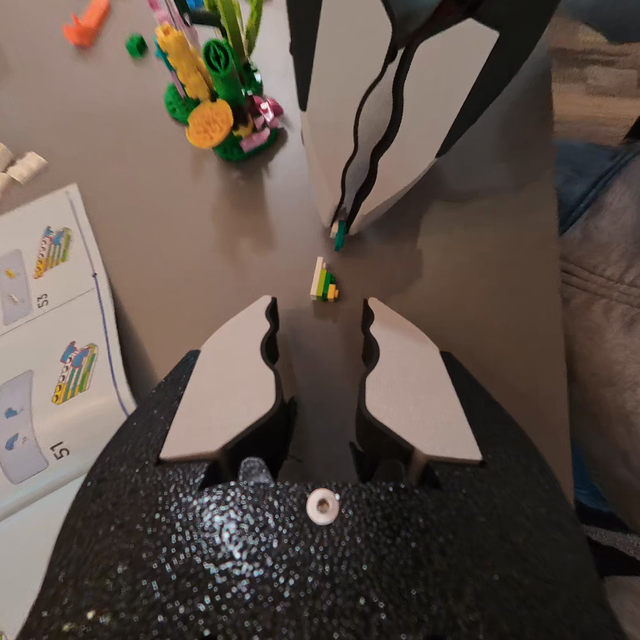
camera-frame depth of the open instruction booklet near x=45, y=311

The open instruction booklet near x=45, y=311 sits about 0.161 metres away.

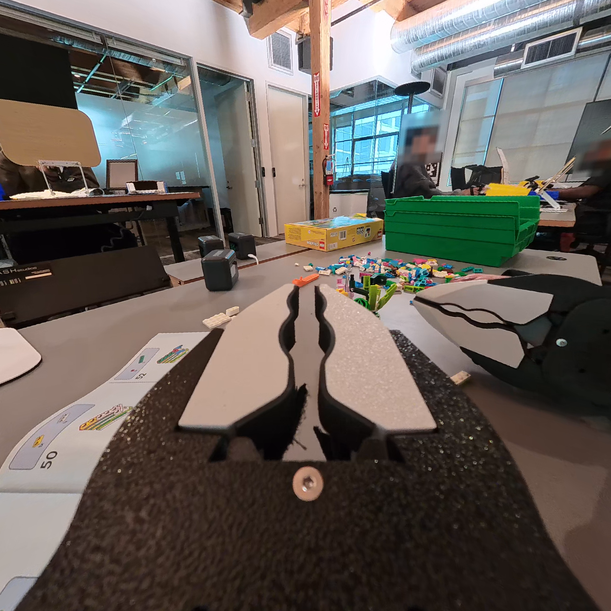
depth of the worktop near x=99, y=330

The worktop near x=99, y=330 sits about 0.341 metres away.

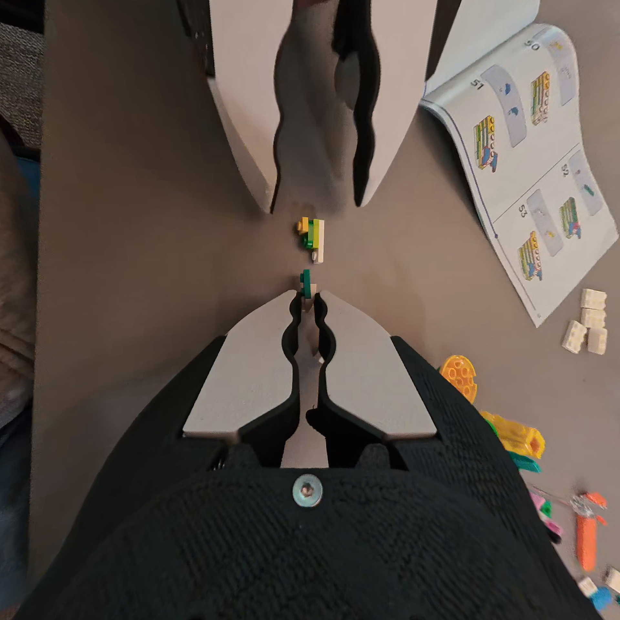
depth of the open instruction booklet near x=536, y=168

The open instruction booklet near x=536, y=168 sits about 0.198 metres away.

